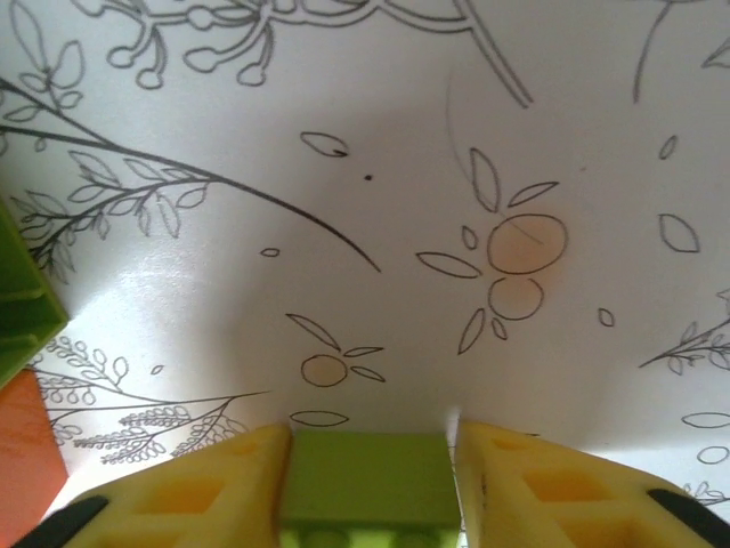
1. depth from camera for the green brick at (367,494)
8.0 cm
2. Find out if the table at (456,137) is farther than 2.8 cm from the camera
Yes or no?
yes
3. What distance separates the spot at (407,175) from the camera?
6.7 cm
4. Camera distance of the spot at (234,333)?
8.0 cm
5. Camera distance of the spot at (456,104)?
6.2 cm
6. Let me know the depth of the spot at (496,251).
7.2 cm
